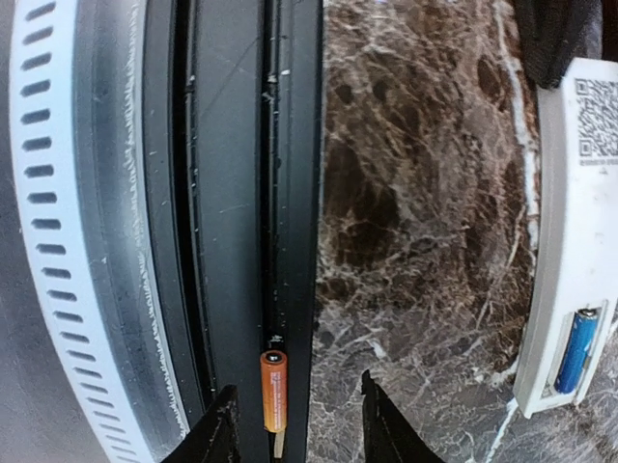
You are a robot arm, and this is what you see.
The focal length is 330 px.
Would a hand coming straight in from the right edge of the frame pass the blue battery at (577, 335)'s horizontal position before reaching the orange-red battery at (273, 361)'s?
Yes
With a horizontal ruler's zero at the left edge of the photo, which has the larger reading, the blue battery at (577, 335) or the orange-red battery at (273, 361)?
The blue battery
